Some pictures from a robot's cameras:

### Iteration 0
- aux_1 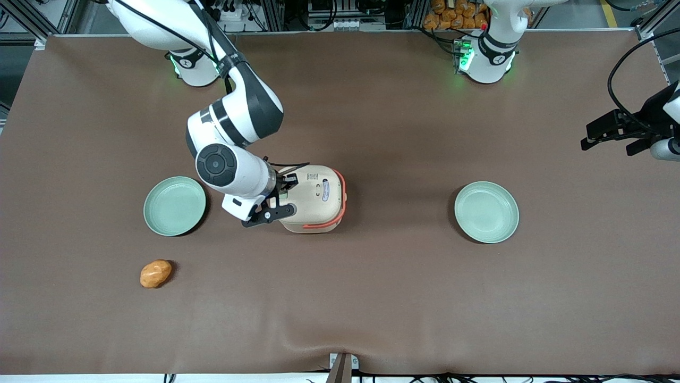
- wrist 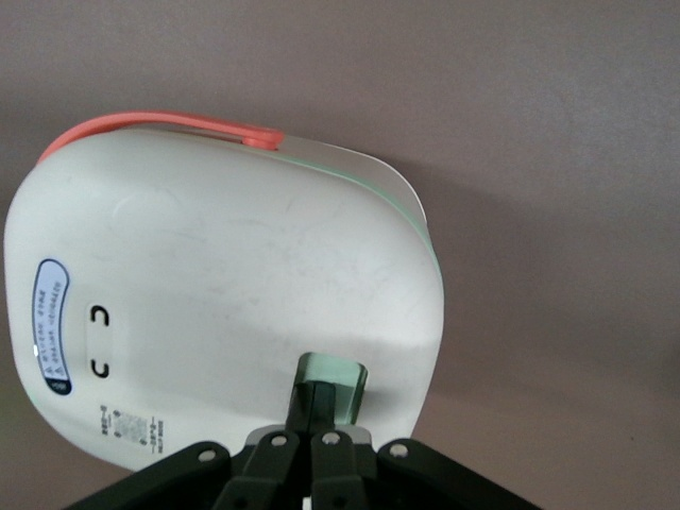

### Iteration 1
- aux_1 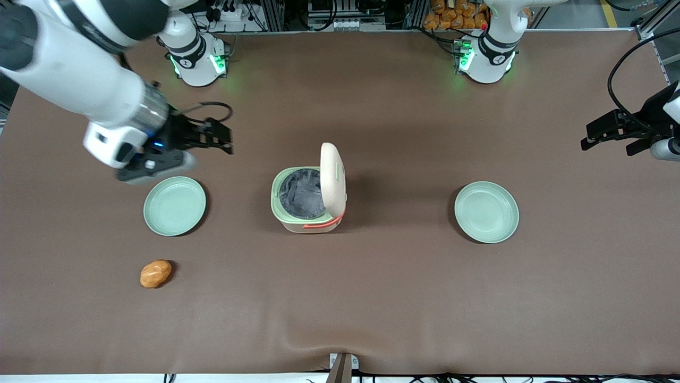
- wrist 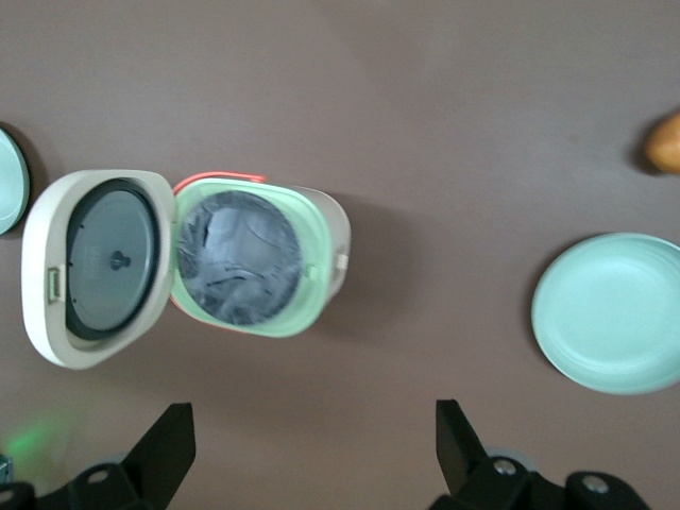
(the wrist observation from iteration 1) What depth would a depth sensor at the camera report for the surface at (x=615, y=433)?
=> 54 centimeters
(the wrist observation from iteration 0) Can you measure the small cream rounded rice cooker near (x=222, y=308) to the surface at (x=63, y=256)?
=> 6 centimeters
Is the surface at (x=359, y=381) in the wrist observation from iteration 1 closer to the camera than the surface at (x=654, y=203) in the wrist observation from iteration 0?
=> no
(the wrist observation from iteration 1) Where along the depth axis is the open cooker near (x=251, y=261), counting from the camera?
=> 40 centimeters
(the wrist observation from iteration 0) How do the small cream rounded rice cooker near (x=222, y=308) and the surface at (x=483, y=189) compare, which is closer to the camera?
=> the small cream rounded rice cooker near (x=222, y=308)
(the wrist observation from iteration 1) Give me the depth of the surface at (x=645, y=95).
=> 47 centimeters
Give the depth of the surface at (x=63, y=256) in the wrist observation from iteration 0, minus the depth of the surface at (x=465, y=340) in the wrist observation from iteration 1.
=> -41 centimeters
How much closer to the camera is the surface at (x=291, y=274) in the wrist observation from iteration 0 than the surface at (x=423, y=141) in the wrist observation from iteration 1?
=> 39 centimeters
